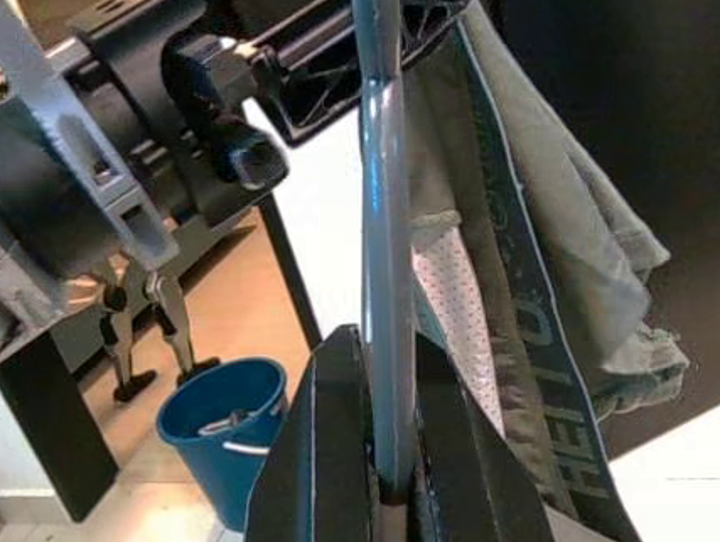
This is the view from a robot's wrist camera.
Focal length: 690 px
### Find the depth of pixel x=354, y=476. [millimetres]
~72 mm

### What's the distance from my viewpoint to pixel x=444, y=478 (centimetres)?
~7.2 cm

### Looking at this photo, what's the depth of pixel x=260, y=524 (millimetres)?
~70 mm

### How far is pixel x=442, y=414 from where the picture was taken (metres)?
~0.080 m

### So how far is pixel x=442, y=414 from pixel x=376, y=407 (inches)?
~0.4 in

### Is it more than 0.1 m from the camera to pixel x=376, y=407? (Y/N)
N

